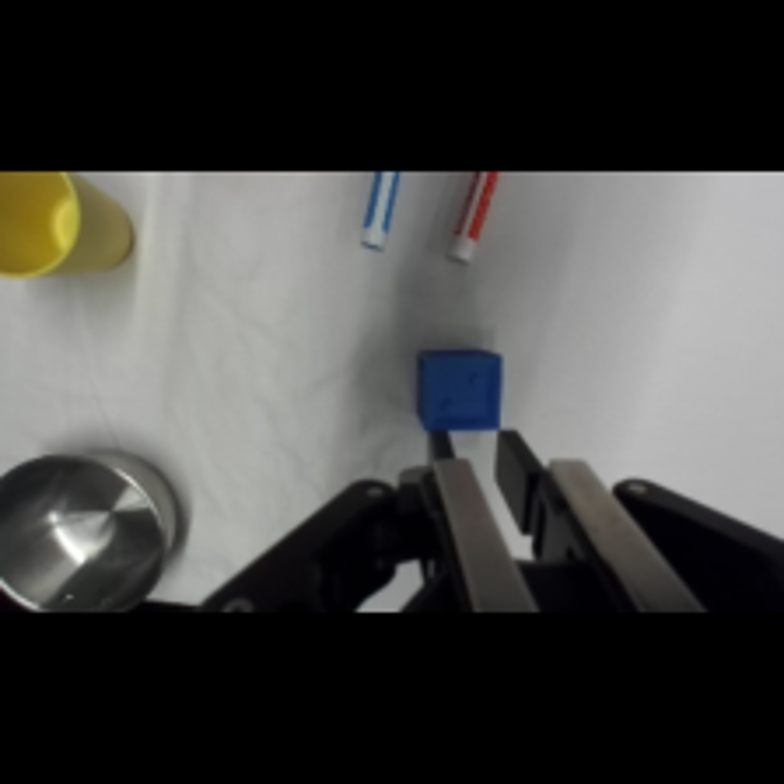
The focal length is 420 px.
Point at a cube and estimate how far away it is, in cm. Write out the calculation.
Location: (460, 386)
Opposite edges: (418, 390), (498, 390)
Span in the image = 498 − 418 = 80 px
True span ≈ 5.9 cm
Distance from the camera = focal length × true span / span in the image = 420 × 5.9 / 80 = 31.0 cm
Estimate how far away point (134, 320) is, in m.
0.328
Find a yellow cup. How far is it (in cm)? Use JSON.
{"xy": [54, 225], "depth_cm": 30.9}
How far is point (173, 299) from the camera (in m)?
0.327
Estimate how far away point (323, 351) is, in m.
0.342
